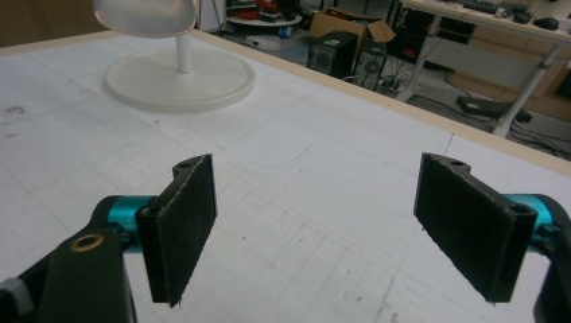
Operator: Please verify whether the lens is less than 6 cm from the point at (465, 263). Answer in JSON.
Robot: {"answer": false}
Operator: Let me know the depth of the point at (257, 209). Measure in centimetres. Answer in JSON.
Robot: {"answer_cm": 25.2}
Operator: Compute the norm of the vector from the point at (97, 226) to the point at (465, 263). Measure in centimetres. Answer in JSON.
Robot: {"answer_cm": 9.7}
